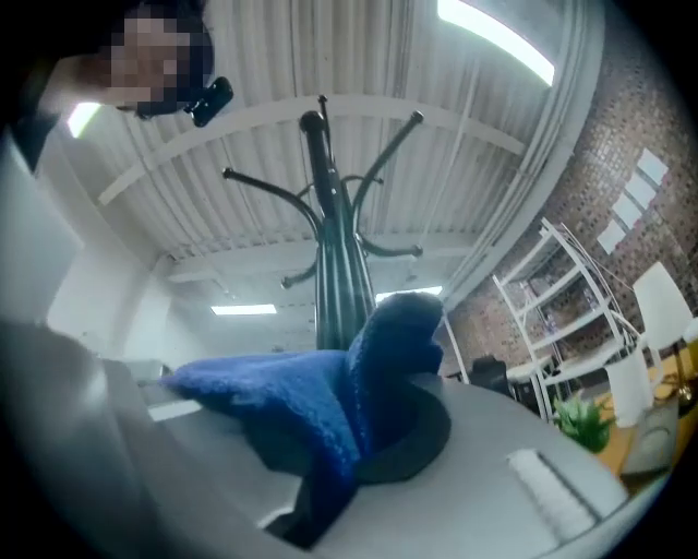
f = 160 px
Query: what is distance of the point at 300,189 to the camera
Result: 1677 mm.
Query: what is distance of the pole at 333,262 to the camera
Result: 145 mm.
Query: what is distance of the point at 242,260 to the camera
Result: 2139 mm.
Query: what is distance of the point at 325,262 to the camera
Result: 149 mm.
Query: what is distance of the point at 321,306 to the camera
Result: 135 mm.
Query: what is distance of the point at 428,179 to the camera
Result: 1733 mm.
